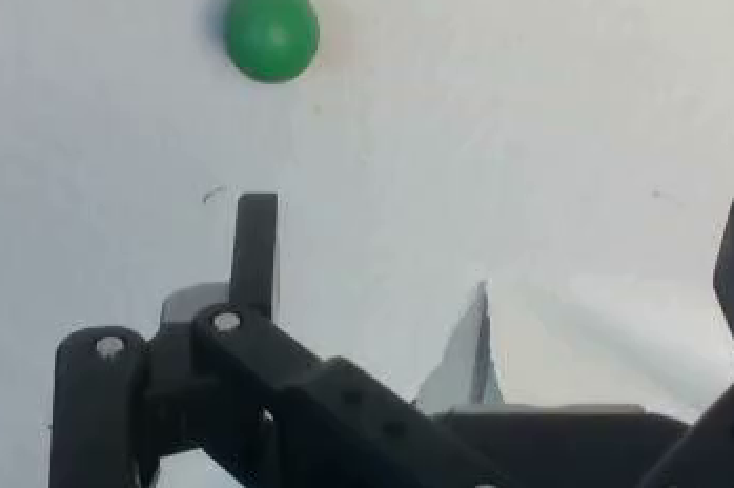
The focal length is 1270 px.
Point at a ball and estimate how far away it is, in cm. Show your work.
Position in the image: (274, 30)
Edges: (224, 47), (314, 6)
Size in pixels = sqrt((314 - 224)**2 + (47 - 6)**2) = 99 px
Physical size ~ 4.2 cm
Depth = focal length * physical size / size in pixels = 1270 * 4.2 / 99 = 53.9 cm
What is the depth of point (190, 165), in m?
0.64
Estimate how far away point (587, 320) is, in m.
0.71
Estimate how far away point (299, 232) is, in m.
0.67
